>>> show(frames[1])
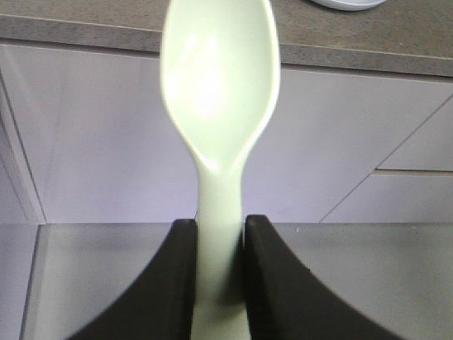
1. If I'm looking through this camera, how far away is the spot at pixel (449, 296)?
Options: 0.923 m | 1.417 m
1.417 m
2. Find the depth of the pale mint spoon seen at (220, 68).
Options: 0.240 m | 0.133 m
0.133 m
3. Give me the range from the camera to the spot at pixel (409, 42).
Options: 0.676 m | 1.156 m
0.676 m
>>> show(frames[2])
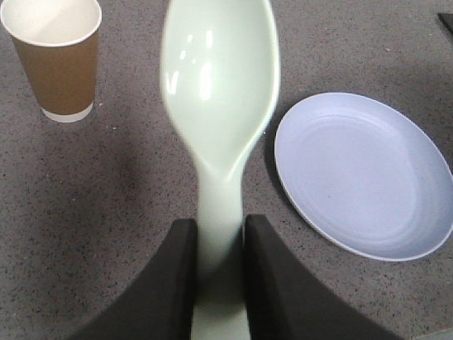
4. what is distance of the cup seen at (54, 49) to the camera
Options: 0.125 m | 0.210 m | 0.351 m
0.351 m
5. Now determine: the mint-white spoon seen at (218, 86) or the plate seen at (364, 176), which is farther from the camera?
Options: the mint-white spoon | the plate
the plate
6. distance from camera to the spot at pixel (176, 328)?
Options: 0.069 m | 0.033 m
0.069 m
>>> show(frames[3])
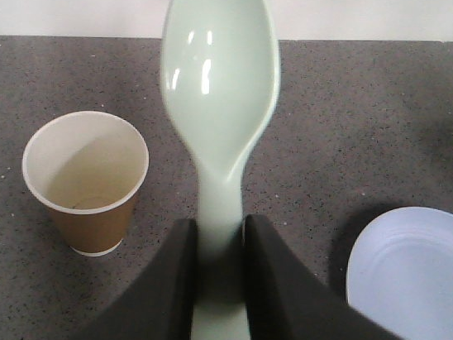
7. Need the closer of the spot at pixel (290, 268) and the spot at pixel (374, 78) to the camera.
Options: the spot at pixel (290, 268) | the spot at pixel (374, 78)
the spot at pixel (290, 268)
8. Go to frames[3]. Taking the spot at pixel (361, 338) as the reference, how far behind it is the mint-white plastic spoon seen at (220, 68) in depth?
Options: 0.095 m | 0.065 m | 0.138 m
0.065 m
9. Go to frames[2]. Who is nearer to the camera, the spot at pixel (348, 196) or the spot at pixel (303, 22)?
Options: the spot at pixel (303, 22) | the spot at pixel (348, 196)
the spot at pixel (348, 196)
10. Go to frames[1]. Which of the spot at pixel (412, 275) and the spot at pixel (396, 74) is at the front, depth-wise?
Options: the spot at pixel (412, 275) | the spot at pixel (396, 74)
the spot at pixel (396, 74)
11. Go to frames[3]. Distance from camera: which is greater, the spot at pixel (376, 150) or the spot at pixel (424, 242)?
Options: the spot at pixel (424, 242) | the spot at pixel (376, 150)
the spot at pixel (376, 150)
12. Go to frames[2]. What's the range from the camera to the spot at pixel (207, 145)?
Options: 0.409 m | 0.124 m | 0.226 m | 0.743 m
0.124 m
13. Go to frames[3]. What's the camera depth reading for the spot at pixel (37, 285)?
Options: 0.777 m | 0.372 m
0.372 m
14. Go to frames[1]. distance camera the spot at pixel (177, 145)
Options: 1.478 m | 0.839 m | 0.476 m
0.839 m
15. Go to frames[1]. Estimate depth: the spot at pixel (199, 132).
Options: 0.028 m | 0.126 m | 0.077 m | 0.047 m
0.126 m
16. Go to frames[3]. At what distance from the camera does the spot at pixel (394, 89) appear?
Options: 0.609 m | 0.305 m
0.609 m
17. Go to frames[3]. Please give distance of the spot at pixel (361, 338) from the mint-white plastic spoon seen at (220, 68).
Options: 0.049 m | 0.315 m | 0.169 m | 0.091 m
0.091 m
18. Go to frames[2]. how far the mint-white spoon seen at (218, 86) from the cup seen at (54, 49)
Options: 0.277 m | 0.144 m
0.277 m
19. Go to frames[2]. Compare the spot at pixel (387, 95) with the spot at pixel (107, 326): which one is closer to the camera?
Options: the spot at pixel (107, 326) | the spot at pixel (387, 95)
the spot at pixel (107, 326)
